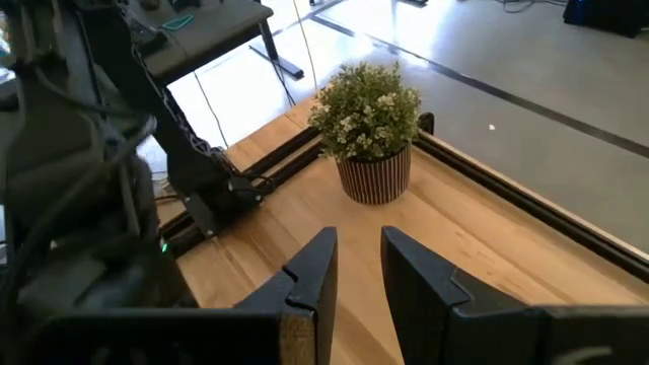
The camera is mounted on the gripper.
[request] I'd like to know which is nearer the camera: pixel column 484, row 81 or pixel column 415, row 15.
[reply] The closer one is pixel column 484, row 81.
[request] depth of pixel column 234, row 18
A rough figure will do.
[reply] Close to 0.9 metres.
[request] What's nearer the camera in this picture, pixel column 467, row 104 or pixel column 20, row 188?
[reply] It looks like pixel column 20, row 188 is nearer.
